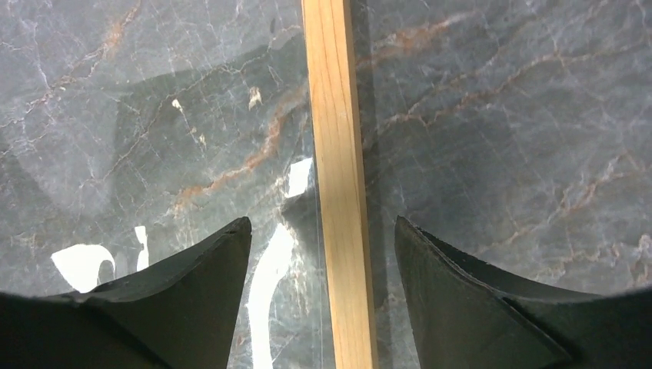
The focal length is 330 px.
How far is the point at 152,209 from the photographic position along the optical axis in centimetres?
19.5

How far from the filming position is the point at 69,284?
0.226 meters

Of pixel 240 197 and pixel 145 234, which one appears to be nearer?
pixel 240 197

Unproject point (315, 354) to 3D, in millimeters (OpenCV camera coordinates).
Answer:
(-5, 90, 176)

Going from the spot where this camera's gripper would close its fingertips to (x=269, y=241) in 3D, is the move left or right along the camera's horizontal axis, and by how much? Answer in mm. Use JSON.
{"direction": "left", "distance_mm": 28}

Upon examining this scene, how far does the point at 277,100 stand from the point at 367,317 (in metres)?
0.112

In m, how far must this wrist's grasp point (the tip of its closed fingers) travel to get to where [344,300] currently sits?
0.038

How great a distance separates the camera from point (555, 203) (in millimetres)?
134

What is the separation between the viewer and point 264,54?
0.529 feet

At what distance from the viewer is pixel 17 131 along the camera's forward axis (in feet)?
0.724

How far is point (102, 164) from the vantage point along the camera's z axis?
20.2 centimetres

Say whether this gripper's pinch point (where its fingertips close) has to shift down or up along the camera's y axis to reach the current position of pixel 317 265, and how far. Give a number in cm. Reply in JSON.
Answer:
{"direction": "down", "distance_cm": 2.3}

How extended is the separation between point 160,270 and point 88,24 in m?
0.182

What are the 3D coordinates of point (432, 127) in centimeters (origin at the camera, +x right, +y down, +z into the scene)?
(4.7, -2.5, 14.4)

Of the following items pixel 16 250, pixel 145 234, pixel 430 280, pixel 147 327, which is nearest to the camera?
pixel 147 327

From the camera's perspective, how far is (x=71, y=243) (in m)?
0.220

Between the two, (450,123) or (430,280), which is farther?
(450,123)

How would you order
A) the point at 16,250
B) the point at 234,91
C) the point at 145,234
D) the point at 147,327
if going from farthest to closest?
1. the point at 16,250
2. the point at 145,234
3. the point at 234,91
4. the point at 147,327

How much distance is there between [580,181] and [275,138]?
13.2 centimetres

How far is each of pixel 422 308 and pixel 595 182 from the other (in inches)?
3.44

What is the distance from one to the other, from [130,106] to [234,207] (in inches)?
3.42

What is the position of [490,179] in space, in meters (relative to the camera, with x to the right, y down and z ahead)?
(0.070, -0.003, 0.139)

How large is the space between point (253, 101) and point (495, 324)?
0.467 feet

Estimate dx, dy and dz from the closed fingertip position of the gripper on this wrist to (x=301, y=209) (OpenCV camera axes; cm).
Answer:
(-1.0, -0.5, 1.7)

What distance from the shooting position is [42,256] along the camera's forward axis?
23.0 cm

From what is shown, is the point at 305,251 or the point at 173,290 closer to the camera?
the point at 173,290

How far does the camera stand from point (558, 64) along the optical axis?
0.127m
